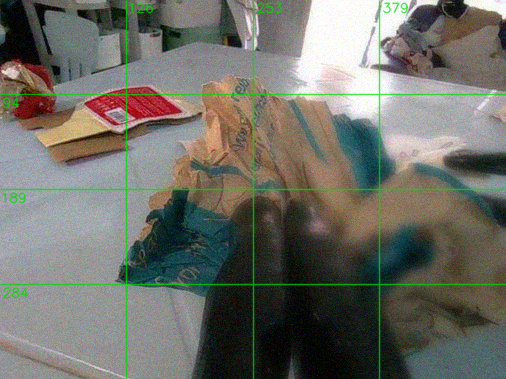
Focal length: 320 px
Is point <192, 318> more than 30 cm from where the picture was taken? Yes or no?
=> no
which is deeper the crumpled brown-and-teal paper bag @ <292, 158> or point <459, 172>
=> point <459, 172>
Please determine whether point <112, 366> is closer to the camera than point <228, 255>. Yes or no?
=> no
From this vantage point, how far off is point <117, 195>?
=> 22.5 cm
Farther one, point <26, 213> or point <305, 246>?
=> point <26, 213>
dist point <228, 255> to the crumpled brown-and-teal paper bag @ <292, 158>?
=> 7.5 cm
